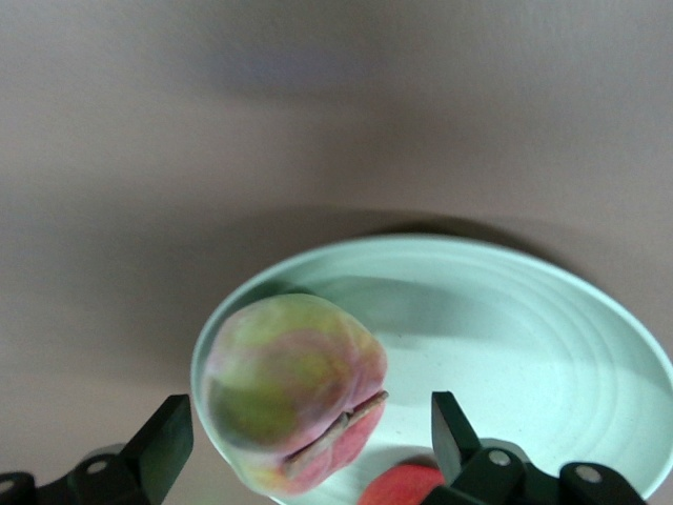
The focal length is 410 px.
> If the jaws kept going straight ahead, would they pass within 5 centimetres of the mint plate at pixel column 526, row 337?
no
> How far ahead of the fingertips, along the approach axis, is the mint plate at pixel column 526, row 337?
0.5 inches
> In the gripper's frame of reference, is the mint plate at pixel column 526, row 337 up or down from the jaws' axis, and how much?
up: 0.9 inches
